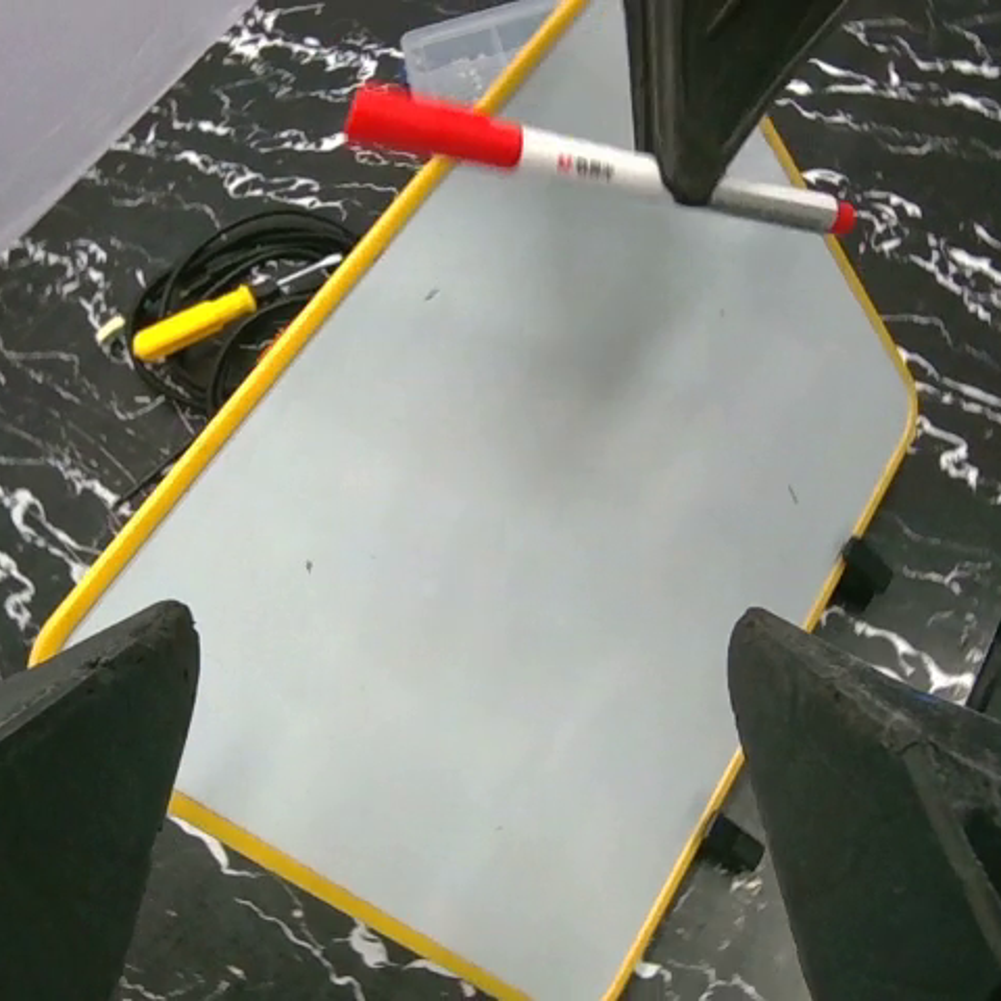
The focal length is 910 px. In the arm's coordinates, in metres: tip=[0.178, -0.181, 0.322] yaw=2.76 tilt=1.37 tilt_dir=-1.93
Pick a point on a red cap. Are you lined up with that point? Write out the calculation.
Red cap: at (407, 124)
Where the gripper would land if it went straight down: (540, 826)
Offset right in the image ≈ -0.011 m
Offset up in the image ≈ 0.116 m
Image right, in the arm's axes = (cos(yaw), sin(yaw)) = (cos(2.76), sin(2.76)) = (-0.928, 0.372)
Image up, in the arm's axes = (-sin(yaw), cos(yaw)) = (-0.372, -0.928)
Move = offset right * image right + offset up * image up = -0.011 * (-0.928, 0.372) + 0.116 * (-0.372, -0.928) = (-0.033, -0.112) m
Goal = tip + move = (0.178, -0.181) + (-0.033, -0.112) = (0.145, -0.293) m
Distance to move = sqrt((-0.033)^2 + (-0.112)^2) = 0.117 m
Lined up (within 0.02 m)? 0.117 >= 0.02, so no
